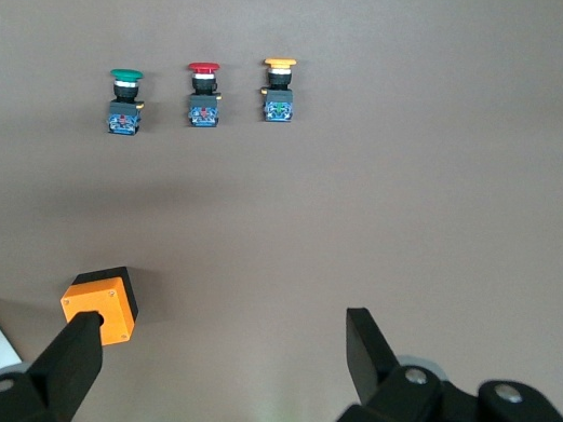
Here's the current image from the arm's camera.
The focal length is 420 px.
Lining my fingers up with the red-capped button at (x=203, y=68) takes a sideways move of 4.3 cm left.
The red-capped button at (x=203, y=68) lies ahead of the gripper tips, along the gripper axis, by 35.6 cm.
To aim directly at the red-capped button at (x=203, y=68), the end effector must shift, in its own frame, up.
